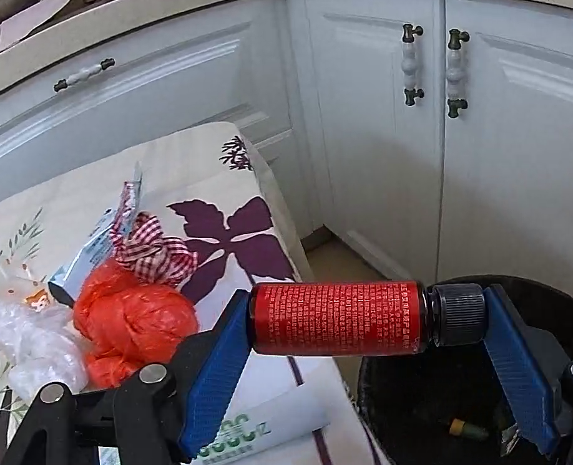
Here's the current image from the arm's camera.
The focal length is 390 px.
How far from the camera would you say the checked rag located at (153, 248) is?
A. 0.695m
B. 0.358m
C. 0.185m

C

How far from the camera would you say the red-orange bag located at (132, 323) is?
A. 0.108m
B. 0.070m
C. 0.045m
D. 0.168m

D

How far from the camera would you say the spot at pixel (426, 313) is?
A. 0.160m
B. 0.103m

B

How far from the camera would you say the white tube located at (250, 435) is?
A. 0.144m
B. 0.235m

A

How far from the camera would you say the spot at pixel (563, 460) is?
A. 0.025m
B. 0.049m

B

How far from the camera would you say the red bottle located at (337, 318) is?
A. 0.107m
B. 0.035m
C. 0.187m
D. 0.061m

A

